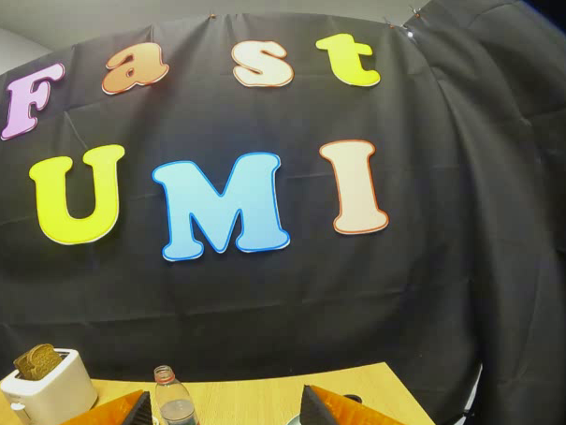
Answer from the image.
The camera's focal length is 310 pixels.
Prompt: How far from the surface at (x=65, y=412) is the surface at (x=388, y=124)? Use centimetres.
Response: My estimate is 121.6 cm.

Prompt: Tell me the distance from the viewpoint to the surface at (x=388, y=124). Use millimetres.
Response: Maybe 890 mm.

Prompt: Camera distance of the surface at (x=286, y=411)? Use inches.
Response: Around 19.2 in.

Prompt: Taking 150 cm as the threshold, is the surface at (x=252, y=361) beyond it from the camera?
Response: Nope

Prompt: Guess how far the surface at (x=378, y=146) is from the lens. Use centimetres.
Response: Roughly 87.3 cm.

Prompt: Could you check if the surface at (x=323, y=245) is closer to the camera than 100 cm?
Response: Yep

